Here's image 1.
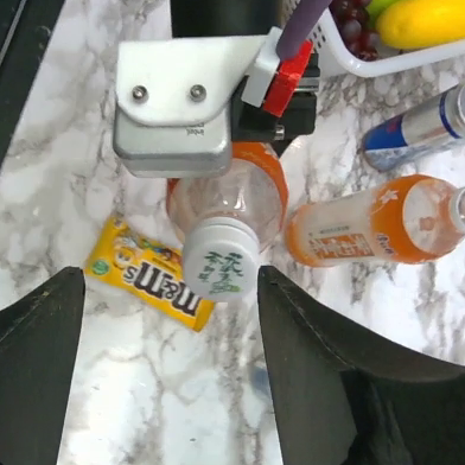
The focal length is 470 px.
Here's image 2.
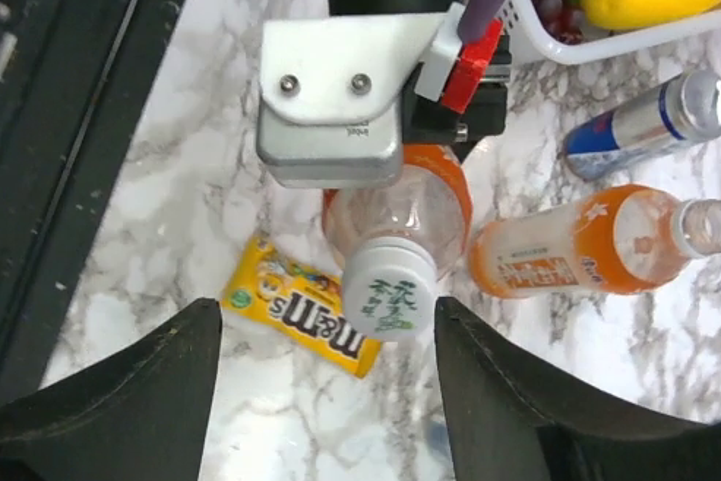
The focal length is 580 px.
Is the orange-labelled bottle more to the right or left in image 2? right
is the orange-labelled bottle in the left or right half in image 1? right
